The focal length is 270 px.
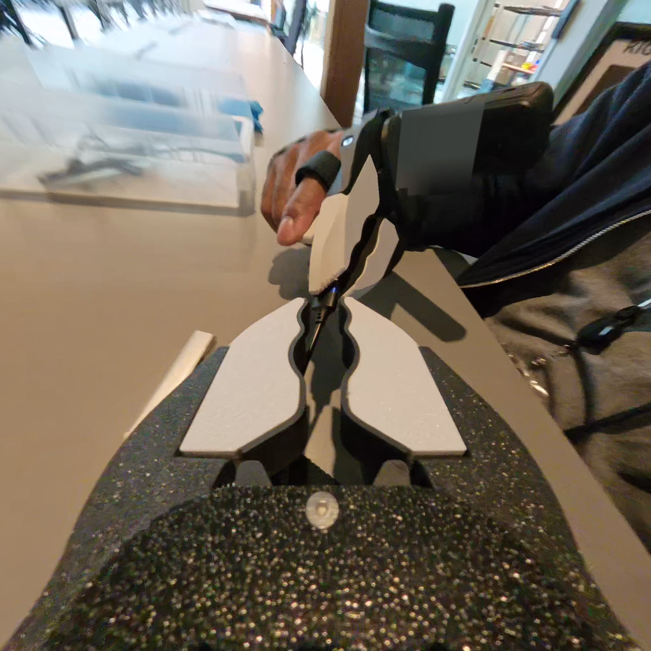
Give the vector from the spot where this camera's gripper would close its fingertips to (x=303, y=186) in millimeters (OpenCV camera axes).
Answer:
(-13, -73, 24)

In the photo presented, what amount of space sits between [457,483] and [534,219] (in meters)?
0.406

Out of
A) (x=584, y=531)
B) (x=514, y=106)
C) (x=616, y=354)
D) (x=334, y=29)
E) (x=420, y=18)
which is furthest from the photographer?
(x=334, y=29)

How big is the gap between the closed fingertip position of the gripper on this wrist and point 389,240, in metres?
0.088

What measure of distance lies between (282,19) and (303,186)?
5.167m

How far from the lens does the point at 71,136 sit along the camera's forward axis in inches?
10.94

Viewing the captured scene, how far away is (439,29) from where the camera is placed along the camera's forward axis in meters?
0.686

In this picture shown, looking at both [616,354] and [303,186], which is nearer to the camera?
[303,186]

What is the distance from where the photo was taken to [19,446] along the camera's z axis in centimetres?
15.7

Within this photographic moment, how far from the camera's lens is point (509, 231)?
0.380 m

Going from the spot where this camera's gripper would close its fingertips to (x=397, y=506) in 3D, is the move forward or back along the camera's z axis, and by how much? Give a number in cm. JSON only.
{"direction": "back", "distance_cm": 9.3}

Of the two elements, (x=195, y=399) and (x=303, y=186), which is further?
(x=303, y=186)

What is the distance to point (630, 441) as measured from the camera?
0.224 m

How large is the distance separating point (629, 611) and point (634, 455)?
0.122 m

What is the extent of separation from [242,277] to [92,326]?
128 millimetres

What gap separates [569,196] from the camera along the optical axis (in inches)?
12.41

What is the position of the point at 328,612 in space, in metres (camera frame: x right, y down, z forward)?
(0.000, 0.040, 0.038)

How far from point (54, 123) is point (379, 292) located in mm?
363

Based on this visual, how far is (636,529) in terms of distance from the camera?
20.8 cm

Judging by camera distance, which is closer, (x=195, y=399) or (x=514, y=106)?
(x=195, y=399)

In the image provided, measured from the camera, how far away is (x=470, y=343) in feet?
0.880

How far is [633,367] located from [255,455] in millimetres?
329

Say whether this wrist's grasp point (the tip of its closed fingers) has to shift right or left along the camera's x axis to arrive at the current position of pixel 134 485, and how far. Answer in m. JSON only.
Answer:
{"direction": "left", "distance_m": 0.039}

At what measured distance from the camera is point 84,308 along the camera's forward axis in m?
0.225

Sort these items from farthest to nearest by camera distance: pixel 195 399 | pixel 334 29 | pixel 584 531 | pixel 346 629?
pixel 334 29, pixel 584 531, pixel 195 399, pixel 346 629

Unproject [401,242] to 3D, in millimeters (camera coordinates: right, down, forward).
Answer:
(60, -66, 217)

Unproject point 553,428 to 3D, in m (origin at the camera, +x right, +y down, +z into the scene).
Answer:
(0.184, 0.083, 0.220)
